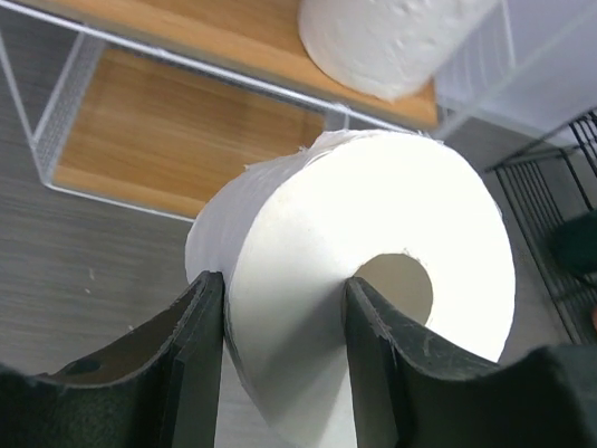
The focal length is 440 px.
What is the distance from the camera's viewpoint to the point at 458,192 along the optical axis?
149mm

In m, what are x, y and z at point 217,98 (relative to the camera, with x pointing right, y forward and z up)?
(-0.104, 0.556, 0.158)

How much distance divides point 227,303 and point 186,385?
0.04 metres

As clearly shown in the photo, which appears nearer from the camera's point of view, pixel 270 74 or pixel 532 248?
pixel 270 74

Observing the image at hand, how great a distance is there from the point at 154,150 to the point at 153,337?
446 millimetres

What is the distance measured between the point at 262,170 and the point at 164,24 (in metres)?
0.17

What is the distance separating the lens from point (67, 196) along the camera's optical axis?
45.7cm

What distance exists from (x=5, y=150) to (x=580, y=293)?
78.0cm

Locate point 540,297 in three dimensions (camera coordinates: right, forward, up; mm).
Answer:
(352, 634, -107)

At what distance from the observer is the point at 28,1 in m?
0.25

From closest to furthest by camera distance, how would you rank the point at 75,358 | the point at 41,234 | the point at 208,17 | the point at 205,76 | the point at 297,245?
the point at 297,245, the point at 208,17, the point at 75,358, the point at 41,234, the point at 205,76

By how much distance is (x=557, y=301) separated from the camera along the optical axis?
637 millimetres

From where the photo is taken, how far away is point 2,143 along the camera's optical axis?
45.4 cm

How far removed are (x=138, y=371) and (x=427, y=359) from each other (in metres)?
0.05

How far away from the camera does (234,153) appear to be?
0.54 meters

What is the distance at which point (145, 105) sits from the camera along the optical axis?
51.7 cm

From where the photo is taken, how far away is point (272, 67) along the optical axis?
28.6 centimetres

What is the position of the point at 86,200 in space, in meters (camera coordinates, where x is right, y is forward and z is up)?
(-0.226, 0.463, 0.025)

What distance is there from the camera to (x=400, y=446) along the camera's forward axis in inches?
2.84

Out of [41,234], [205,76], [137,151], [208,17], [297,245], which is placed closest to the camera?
[297,245]

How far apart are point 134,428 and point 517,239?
2.275 ft

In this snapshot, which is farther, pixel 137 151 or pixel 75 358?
pixel 137 151
